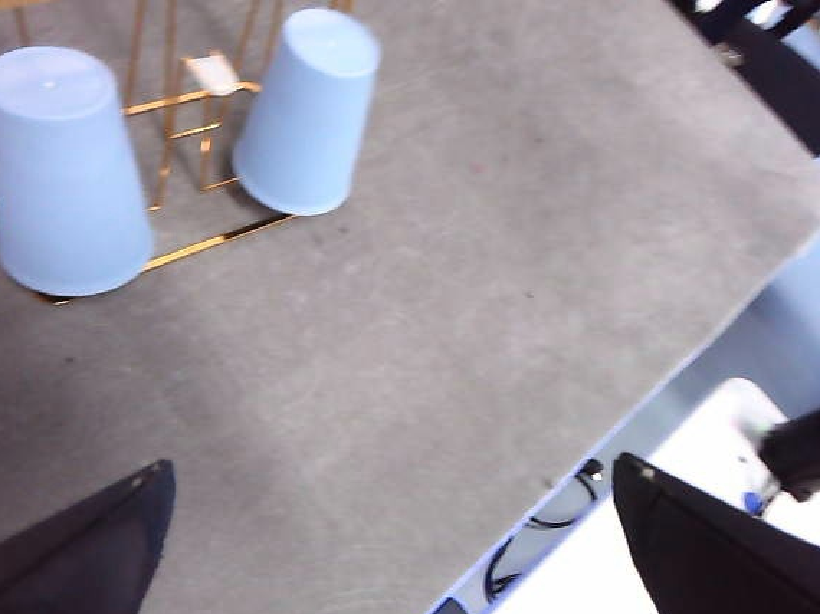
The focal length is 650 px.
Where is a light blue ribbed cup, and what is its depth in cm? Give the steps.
Pixel: (75, 236)
Endpoints: (51, 47), (81, 296)
Apparent size = sqrt((81 - 51)^2 + (296 - 47)^2) = 251 px
Physical size: about 12.7 cm
Depth = focal length * physical size / apparent size = 650 * 12.7 / 251 = 32.9 cm
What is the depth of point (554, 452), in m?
0.484
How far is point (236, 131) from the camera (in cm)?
52.2
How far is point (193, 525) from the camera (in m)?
0.380
